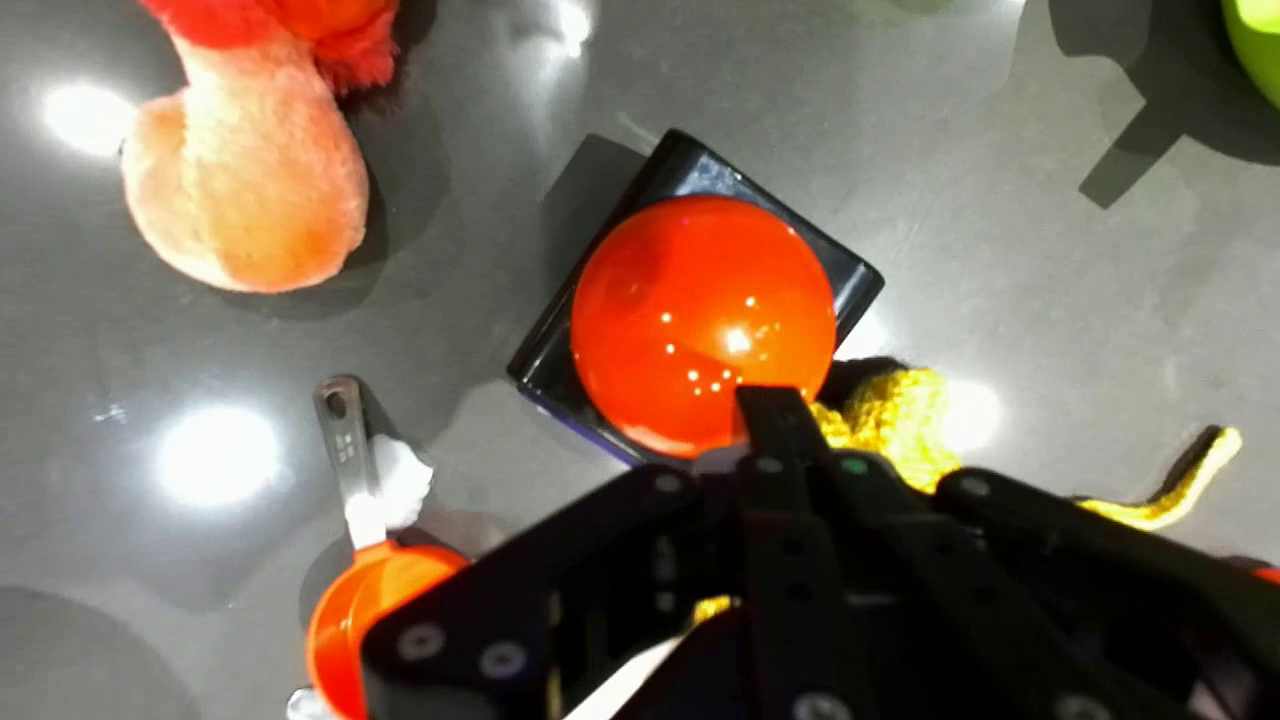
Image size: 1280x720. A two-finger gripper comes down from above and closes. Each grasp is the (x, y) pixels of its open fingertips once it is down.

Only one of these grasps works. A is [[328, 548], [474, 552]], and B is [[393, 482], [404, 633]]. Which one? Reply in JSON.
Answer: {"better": "A", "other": "finger_hits_object"}

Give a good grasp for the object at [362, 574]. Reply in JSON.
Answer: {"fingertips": [[313, 515], [442, 504]]}

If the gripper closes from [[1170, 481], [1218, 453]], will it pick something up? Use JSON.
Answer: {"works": false, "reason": "too_narrow"}

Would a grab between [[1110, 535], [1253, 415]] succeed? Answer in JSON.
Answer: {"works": true}

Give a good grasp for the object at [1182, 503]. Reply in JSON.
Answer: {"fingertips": [[1164, 453], [1203, 504]]}

